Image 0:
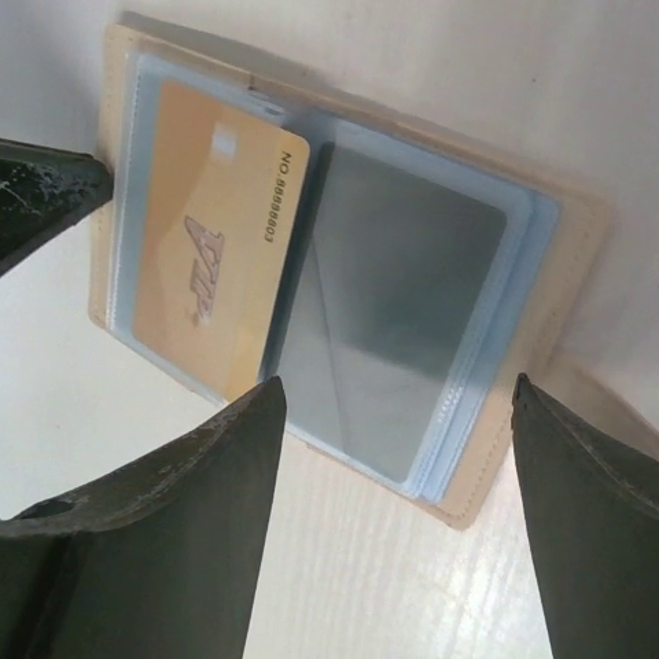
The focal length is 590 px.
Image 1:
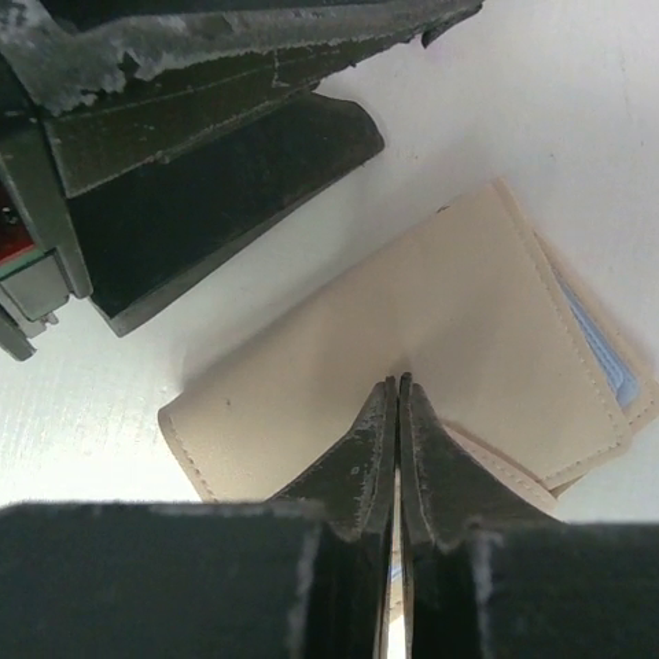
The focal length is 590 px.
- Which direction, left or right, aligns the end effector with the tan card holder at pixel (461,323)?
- right
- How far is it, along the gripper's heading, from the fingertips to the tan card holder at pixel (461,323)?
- roughly 0.015m
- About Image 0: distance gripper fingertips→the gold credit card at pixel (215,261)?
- roughly 0.071m
